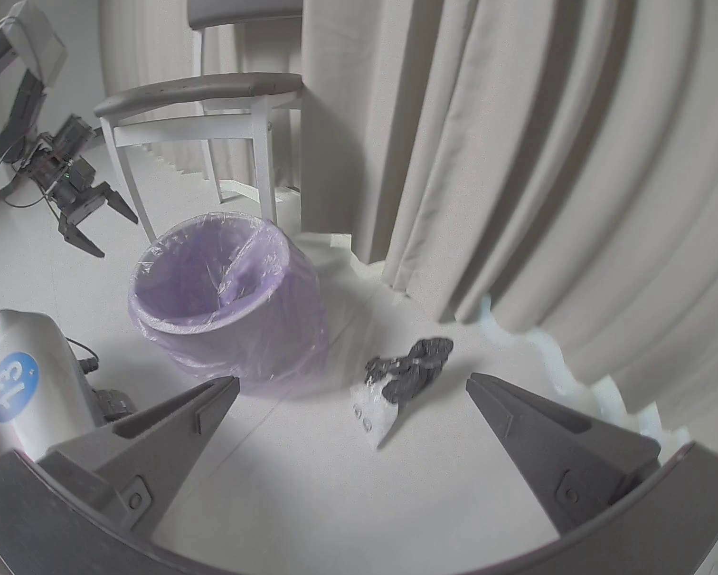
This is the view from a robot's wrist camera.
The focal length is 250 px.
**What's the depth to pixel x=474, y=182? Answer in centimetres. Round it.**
31

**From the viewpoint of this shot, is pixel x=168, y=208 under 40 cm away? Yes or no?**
no

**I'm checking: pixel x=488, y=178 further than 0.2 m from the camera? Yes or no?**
yes

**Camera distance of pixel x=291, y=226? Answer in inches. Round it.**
30

